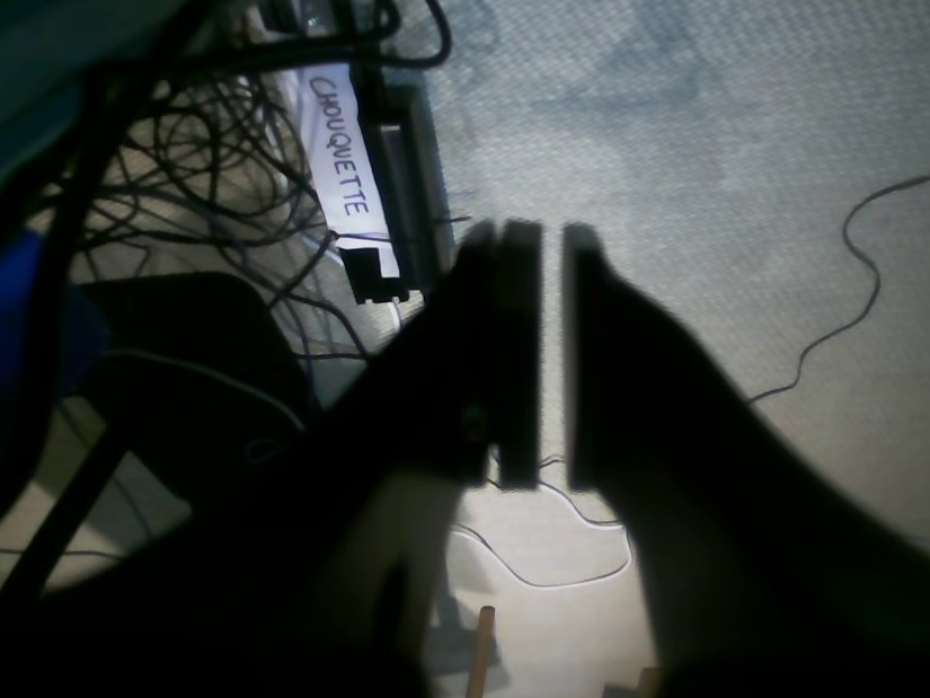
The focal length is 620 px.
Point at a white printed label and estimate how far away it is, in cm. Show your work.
Location: (341, 171)
Edges: (314, 181), (371, 167)
Apparent size = √((371 - 314)² + (181 - 167)²) = 59 px
Actual size ≈ 5.8 cm
Depth = focal length · actual size / apparent size = 620 · 5.8 / 59 = 60.9 cm
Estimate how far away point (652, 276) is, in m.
0.714
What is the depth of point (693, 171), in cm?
63.5
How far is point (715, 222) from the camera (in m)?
0.673
